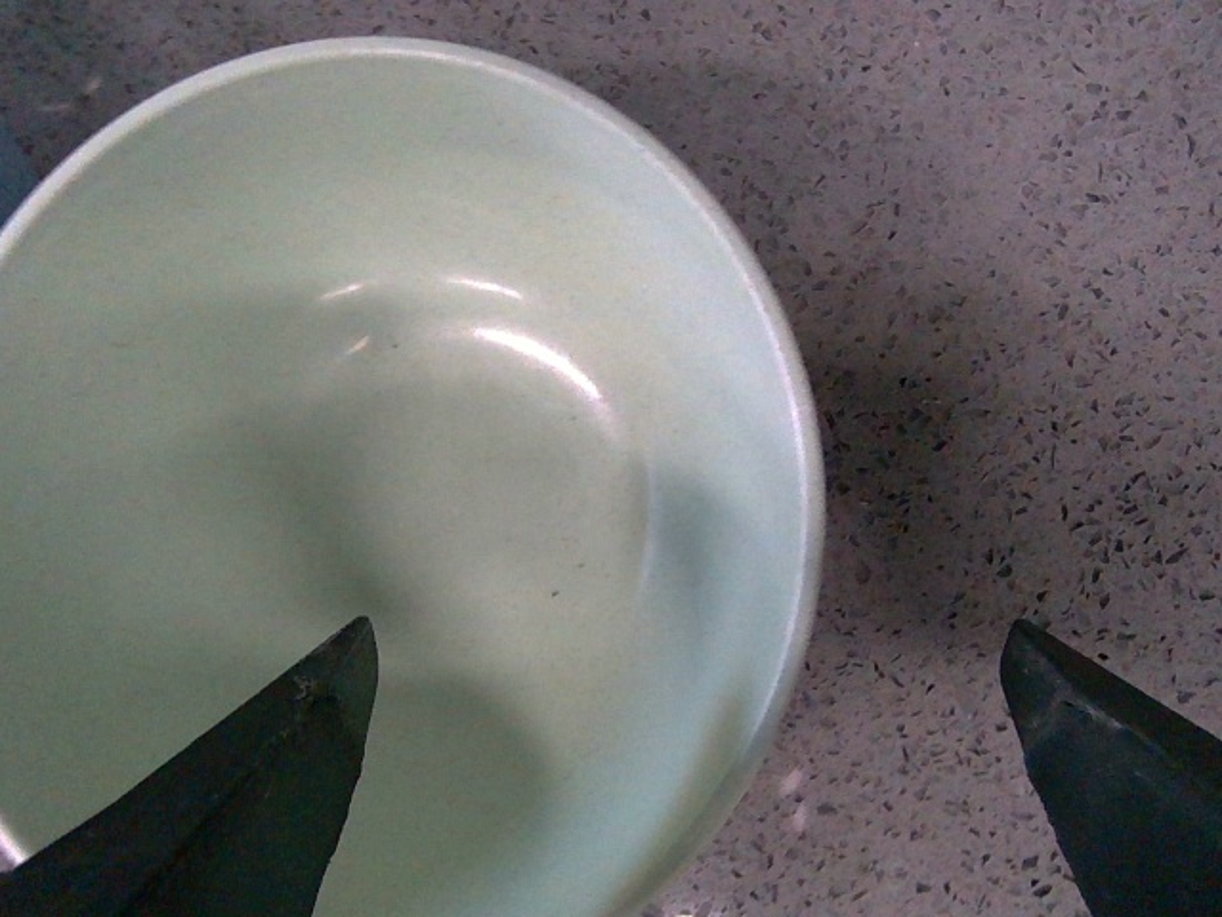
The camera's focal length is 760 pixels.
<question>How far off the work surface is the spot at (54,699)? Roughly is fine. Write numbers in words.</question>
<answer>Two inches</answer>
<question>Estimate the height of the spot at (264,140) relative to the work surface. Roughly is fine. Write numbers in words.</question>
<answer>Two inches</answer>
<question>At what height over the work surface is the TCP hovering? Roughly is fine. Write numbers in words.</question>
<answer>Two inches</answer>
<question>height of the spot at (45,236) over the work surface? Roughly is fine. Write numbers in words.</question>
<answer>Two inches</answer>
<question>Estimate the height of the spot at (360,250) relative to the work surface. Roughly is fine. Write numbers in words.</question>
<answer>One inch</answer>
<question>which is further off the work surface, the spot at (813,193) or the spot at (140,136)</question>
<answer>The spot at (140,136)</answer>
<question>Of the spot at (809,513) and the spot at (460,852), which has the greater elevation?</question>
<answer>The spot at (809,513)</answer>
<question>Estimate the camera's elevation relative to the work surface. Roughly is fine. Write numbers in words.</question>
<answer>Six inches</answer>
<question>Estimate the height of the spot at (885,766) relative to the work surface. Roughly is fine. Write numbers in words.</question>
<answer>Zero inches</answer>
